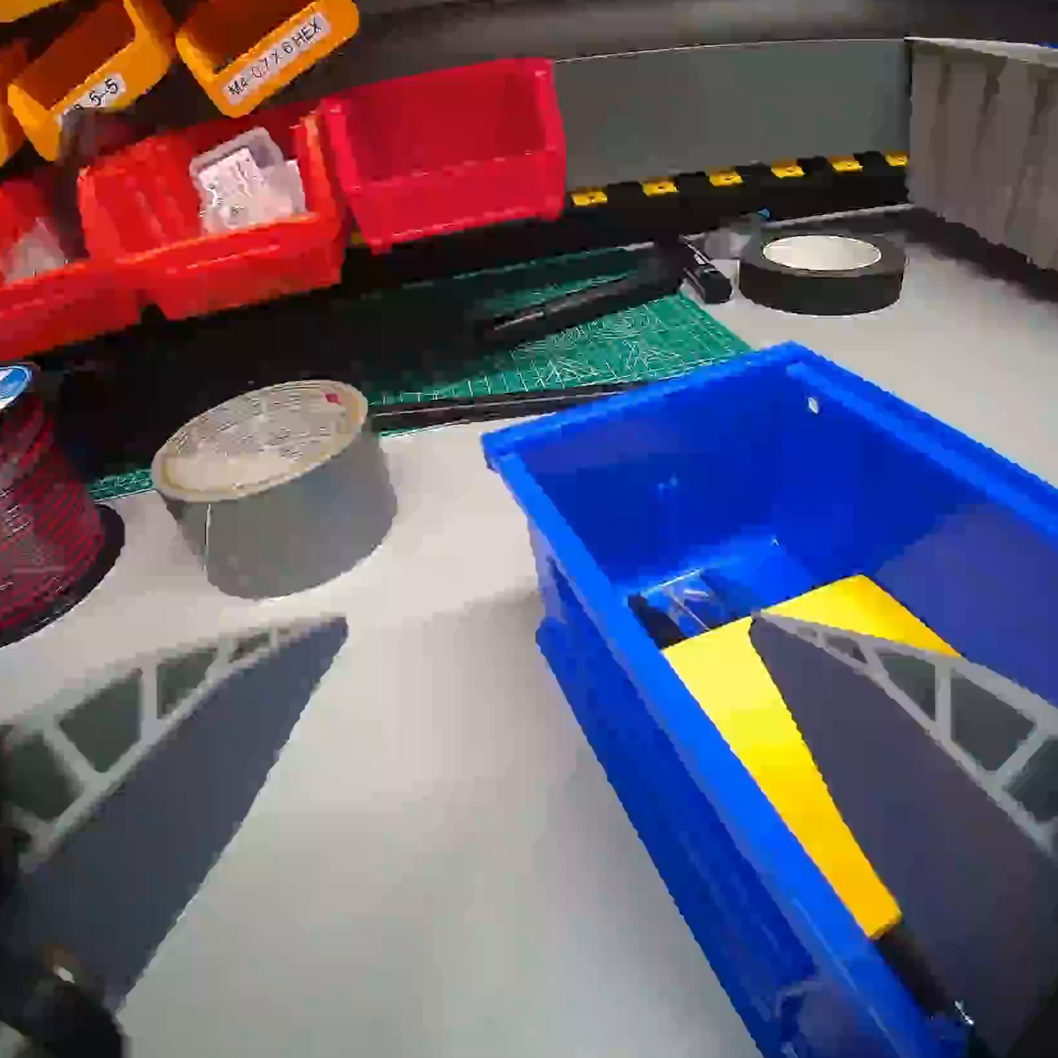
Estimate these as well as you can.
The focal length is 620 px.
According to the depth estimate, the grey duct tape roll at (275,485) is 212 millimeters from the camera.
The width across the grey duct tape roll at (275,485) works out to 80 millimeters.
